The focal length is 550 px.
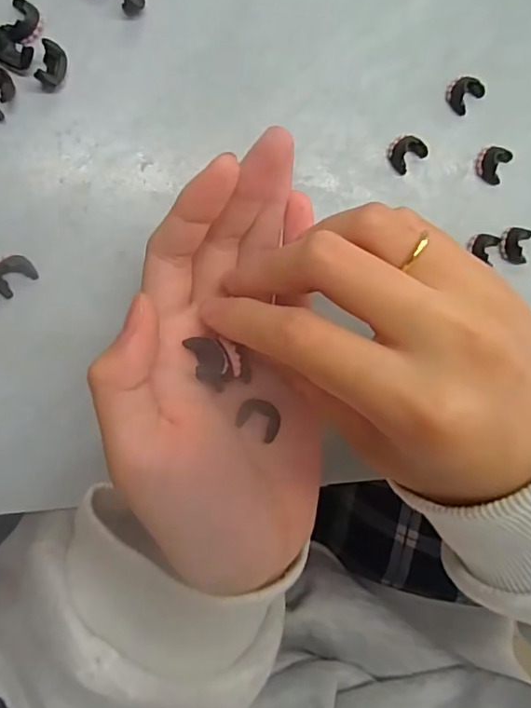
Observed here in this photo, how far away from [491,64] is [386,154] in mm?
64

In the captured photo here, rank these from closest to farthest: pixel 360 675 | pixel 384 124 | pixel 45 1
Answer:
pixel 45 1 < pixel 384 124 < pixel 360 675

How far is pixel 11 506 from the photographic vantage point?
20.7 cm

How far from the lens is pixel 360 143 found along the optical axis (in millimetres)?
226

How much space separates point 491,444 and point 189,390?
3.71 inches

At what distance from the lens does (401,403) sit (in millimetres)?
147

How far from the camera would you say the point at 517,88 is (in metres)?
0.236

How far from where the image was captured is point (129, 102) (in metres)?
0.206

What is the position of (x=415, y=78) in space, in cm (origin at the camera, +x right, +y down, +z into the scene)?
(6.5, -12.1, 22.7)

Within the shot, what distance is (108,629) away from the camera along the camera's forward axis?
0.723ft

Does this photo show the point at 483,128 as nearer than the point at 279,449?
No

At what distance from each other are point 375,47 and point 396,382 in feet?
0.519

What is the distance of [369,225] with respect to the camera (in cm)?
15.7

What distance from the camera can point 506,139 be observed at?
0.780ft

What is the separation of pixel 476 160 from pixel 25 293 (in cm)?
19.9

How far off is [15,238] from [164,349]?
7.8 centimetres

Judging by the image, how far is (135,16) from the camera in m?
0.202

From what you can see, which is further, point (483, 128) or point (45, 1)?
point (483, 128)

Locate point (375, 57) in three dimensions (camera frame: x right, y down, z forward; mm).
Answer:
(47, -128, 222)

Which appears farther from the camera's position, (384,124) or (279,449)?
(384,124)

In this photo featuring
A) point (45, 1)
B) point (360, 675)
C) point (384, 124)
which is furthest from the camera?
point (360, 675)

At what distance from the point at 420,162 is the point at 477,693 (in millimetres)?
291

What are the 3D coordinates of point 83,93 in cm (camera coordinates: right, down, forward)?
(-7.2, -10.4, 20.2)
